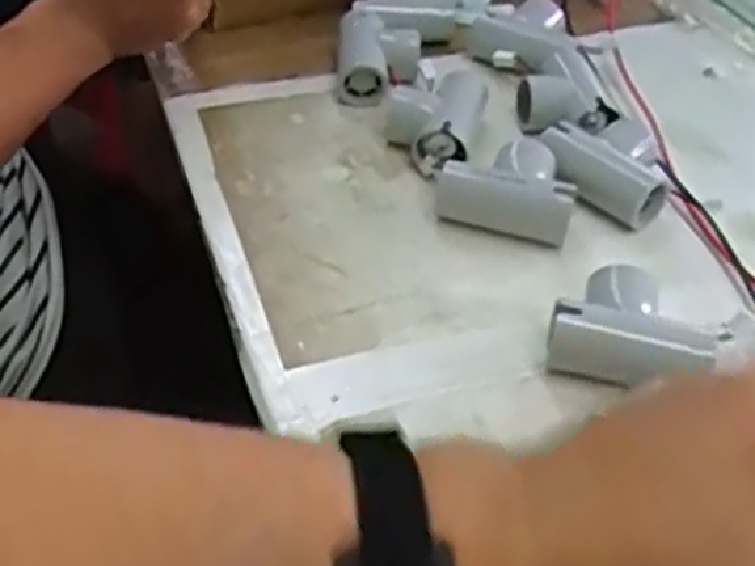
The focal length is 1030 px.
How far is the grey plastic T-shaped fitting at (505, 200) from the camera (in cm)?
59.4
